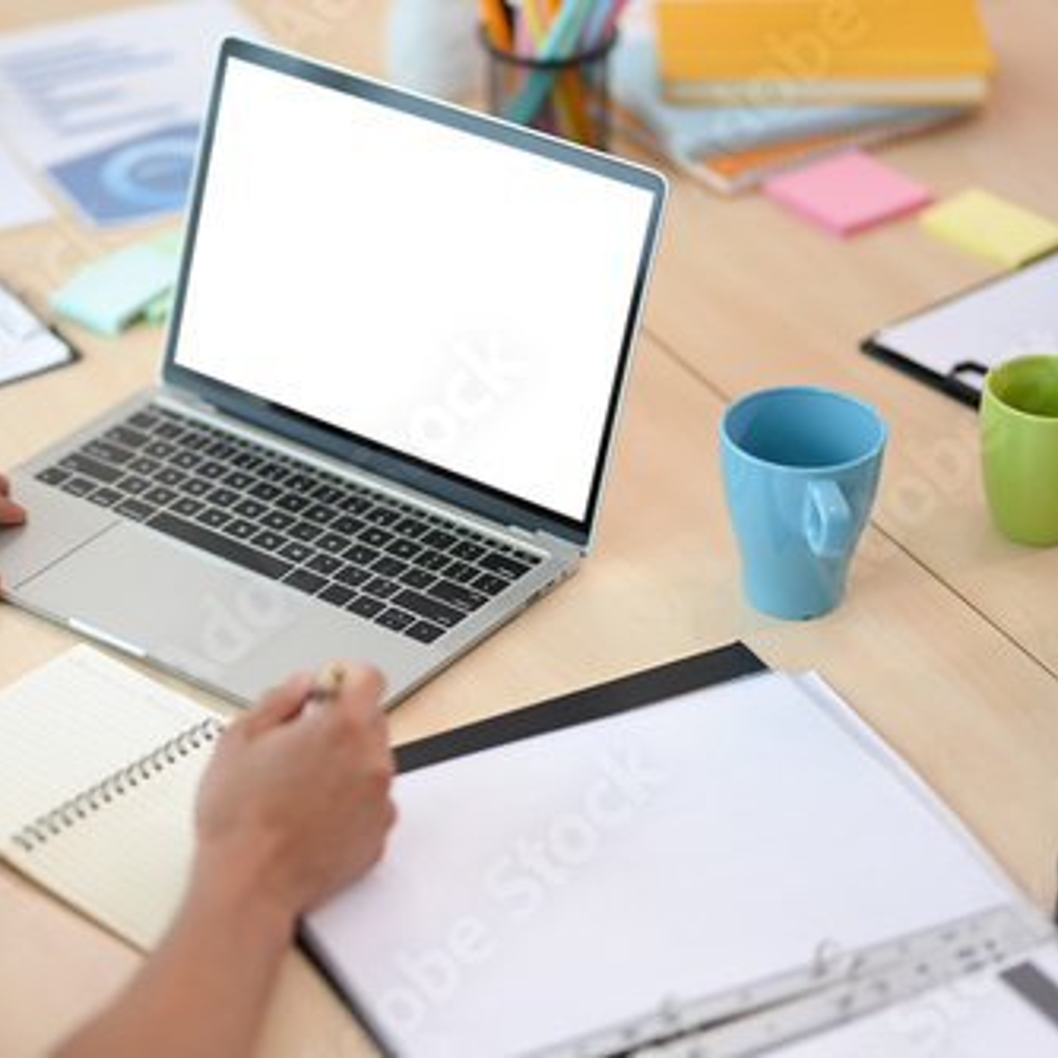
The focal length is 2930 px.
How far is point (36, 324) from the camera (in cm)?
179.7
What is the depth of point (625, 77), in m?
1.99
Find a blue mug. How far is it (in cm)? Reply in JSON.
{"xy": [799, 492], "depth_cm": 147.7}
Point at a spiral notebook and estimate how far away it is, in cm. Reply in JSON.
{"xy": [71, 783], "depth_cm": 143.0}
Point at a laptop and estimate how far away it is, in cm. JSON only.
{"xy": [343, 394], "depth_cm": 162.3}
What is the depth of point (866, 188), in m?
1.88
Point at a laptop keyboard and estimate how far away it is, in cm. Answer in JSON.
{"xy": [293, 521], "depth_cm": 159.1}
